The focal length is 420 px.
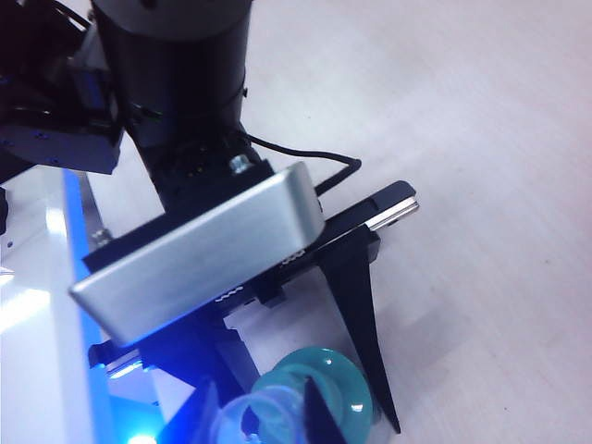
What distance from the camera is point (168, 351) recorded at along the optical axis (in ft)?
0.590

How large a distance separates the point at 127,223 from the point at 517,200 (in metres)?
0.284

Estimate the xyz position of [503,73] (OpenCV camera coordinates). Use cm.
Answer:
(13.9, -10.1, 29.0)

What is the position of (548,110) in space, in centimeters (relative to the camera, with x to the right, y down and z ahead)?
(15.8, -7.0, 26.9)

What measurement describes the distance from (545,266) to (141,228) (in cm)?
21.2

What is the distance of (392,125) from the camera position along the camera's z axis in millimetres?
300

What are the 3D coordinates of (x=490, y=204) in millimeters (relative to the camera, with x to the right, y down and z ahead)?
(114, -10, 255)

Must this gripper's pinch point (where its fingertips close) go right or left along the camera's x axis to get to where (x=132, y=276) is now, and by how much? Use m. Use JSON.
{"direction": "left", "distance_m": 0.037}

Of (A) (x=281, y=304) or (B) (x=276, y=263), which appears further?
(A) (x=281, y=304)

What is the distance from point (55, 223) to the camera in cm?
37.1

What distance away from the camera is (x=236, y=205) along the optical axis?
115 mm

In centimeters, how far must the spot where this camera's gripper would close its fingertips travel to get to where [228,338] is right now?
12.3

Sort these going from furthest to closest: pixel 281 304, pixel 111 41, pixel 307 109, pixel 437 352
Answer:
pixel 307 109 > pixel 281 304 > pixel 437 352 > pixel 111 41

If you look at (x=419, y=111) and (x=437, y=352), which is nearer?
(x=437, y=352)

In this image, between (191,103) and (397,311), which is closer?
(191,103)

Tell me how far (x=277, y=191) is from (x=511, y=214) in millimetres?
187

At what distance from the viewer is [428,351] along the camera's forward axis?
232 mm

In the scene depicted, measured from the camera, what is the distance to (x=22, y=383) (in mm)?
310

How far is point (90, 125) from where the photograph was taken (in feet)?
0.677

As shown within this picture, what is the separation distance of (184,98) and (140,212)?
0.188 meters

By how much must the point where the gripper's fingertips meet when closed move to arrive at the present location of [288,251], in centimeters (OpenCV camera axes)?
(0.5, -2.8, 2.5)

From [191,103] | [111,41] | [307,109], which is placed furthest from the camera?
[307,109]

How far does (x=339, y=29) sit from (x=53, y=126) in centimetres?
24.7

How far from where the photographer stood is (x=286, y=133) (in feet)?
1.075

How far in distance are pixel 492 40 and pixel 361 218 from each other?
20.4cm

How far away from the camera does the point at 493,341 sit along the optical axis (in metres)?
0.224

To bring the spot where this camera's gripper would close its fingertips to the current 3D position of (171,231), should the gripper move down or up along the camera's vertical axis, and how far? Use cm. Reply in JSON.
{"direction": "up", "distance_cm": 3.4}
